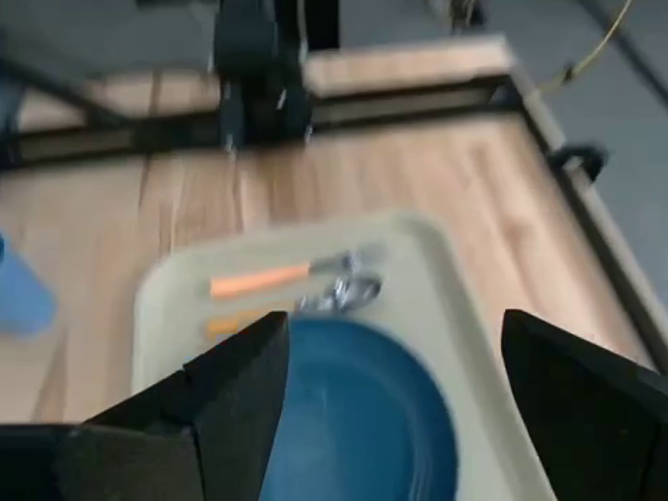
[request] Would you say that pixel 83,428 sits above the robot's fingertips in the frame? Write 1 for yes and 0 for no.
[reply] 0.
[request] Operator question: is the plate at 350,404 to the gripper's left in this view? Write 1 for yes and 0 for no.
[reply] 1
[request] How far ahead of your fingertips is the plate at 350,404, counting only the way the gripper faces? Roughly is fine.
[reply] The plate at 350,404 lies ahead of the gripper tips, along the gripper axis, by 26 centimetres.
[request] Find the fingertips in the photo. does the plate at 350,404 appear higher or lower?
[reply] In the photo, the plate at 350,404 appears lower than the fingertips.
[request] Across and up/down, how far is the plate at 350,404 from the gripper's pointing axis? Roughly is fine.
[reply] The in-plane displacement from the gripper axis to the plate at 350,404 amounts to 2 centimetres to the left and 24 centimetres down.
